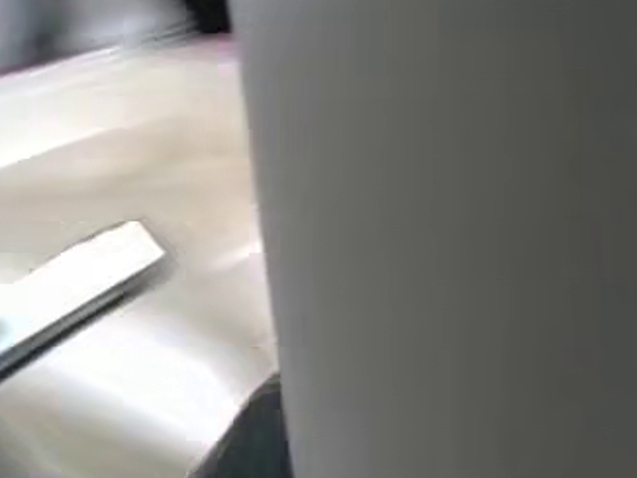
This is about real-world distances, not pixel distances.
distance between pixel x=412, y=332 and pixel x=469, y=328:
0.4 centimeters
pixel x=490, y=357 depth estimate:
4.7 centimeters
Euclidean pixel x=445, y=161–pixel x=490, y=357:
1.2 centimeters
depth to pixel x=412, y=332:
4.9 centimeters
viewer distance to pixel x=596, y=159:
4.1 centimeters
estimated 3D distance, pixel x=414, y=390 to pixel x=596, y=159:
1.9 centimeters
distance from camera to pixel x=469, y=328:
4.7 centimeters
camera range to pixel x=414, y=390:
5.0 centimeters
